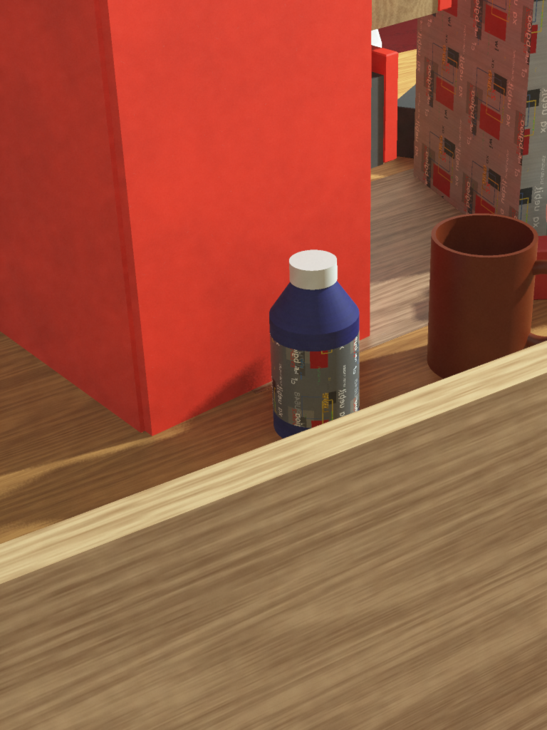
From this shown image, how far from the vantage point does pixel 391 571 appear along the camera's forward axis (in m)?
0.505

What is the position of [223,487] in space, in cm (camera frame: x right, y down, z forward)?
(-1.8, 4.5, 44.2)

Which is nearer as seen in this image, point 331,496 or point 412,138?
point 331,496

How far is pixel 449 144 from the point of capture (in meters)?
1.107

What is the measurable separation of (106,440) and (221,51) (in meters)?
0.264

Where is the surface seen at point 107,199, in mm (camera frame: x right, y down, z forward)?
(-101, -101, 739)

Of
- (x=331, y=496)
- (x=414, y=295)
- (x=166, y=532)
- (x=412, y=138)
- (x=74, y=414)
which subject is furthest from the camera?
(x=412, y=138)

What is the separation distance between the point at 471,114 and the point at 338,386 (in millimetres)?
385

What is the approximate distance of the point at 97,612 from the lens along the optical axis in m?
0.428

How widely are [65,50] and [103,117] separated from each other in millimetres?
48

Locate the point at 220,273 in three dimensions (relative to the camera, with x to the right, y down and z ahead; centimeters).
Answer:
(-3.5, -6.0, 79.8)

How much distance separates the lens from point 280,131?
785 mm

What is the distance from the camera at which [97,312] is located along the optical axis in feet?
2.640

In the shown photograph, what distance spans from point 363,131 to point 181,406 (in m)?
0.226

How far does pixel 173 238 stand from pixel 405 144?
52.9cm

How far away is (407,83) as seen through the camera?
1446 millimetres

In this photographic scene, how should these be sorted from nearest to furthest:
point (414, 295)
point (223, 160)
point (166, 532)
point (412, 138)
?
point (166, 532) < point (223, 160) < point (414, 295) < point (412, 138)

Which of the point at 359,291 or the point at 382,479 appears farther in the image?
the point at 359,291

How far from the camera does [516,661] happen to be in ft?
1.916

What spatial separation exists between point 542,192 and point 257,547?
636 mm

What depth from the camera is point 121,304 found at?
774 millimetres

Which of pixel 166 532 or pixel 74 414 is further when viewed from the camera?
pixel 74 414

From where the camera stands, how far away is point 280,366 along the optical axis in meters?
0.777
